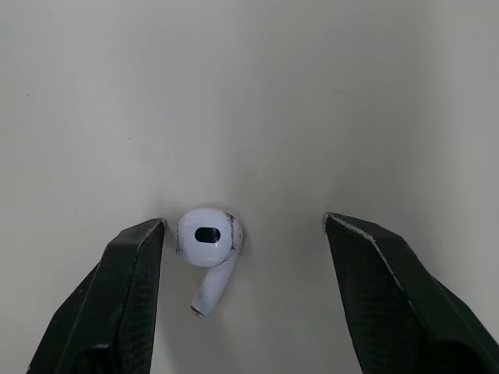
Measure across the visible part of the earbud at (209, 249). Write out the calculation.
Real size ~ 3.0 cm
Opposite edges: (209, 209), (209, 315)
Apparent size = 315 - 209 = 106 px
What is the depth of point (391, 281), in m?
0.067
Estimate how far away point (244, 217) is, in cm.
10.3
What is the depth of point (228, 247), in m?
0.097
